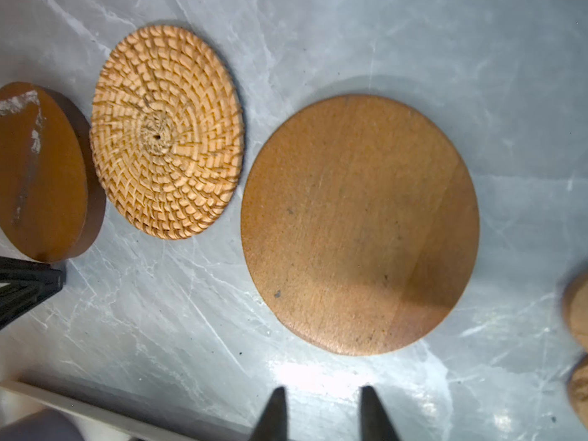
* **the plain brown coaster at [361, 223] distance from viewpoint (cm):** 12.5
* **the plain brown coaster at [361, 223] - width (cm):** 10.9
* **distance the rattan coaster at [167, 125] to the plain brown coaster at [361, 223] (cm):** 12.1
